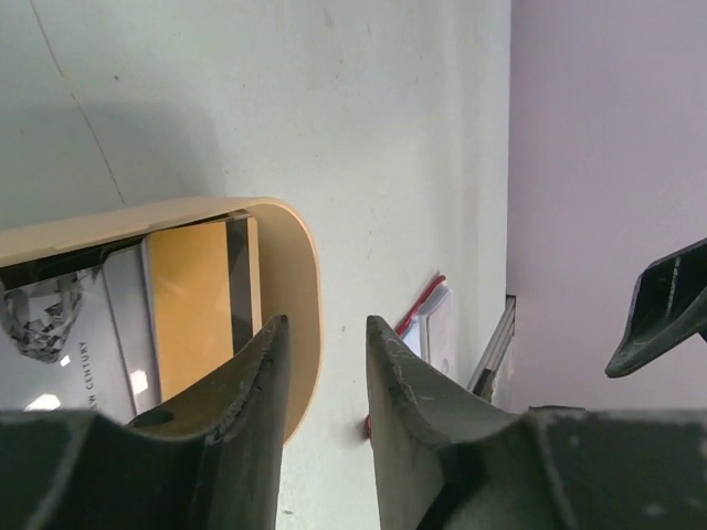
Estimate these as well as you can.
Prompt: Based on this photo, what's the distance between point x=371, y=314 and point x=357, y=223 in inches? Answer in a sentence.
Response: The real-world distance between point x=371, y=314 and point x=357, y=223 is approximately 2.9 inches.

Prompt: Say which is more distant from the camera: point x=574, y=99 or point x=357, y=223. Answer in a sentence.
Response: Checking point x=574, y=99 against point x=357, y=223, the farther from the camera turns out to be point x=574, y=99.

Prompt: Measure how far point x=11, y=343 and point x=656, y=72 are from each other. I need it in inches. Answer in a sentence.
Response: The distance separating point x=11, y=343 and point x=656, y=72 is roughly 31.4 inches.

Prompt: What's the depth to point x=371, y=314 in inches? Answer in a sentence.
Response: As far as I can tell, point x=371, y=314 is 13.9 inches from the camera.

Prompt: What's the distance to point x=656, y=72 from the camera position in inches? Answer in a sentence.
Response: In this image, the depth of point x=656, y=72 is roughly 26.2 inches.

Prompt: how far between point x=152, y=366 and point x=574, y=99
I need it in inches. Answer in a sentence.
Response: A straight line from point x=152, y=366 to point x=574, y=99 would be 29.5 inches long.

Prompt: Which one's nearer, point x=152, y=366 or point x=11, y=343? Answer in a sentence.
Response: Looking at point x=152, y=366 and point x=11, y=343, the camera sits closer to point x=11, y=343.

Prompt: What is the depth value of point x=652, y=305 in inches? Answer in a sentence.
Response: Relative to the camera, point x=652, y=305 sits at a depth of 10.7 inches.

